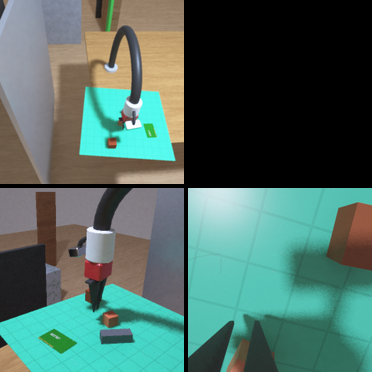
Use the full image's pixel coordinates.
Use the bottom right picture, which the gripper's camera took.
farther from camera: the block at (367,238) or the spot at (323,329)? spot at (323,329)
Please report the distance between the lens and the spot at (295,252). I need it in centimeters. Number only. 17.3
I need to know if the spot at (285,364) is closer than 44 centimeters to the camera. Yes
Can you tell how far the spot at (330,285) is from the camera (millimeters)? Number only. 180
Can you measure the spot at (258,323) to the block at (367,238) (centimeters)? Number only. 9.2
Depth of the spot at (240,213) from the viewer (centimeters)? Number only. 16.4
